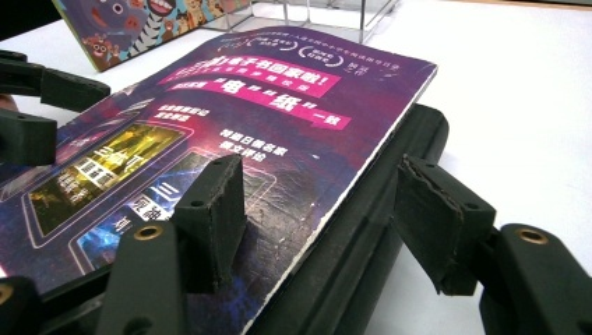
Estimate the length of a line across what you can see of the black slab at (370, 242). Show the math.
Real size ≈ 2.9 cm
Edge pixels: (333, 215), (394, 260)
Apparent size = sqrt((394 - 333)^2 + (260 - 215)^2) = 76 px
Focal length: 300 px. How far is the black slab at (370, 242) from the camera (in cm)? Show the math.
Distance from the camera = focal length * real size / apparent size = 300 * 2.9 / 76 = 11.4 cm
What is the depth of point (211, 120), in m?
0.15
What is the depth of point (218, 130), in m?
0.14
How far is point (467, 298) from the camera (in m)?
0.13
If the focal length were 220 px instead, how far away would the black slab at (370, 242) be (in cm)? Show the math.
Distance from the camera = focal length * real size / apparent size = 220 * 2.9 / 76 = 8.4 cm
